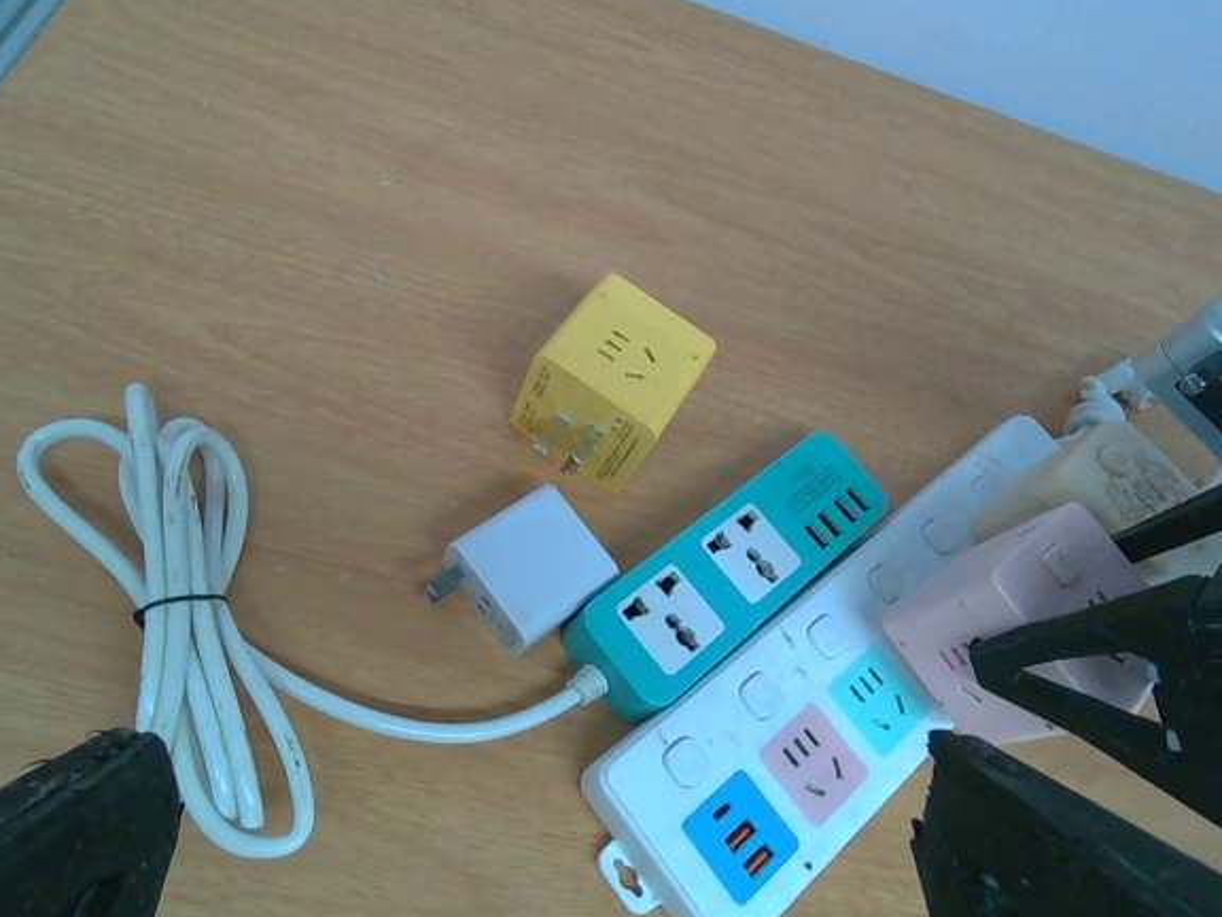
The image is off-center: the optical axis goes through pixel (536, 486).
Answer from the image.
Question: Determine the vector, in cm, from the camera's origin to the yellow cube adapter, with components along x right, y down, z forward.
Answer: (3.0, -4.2, 33.1)

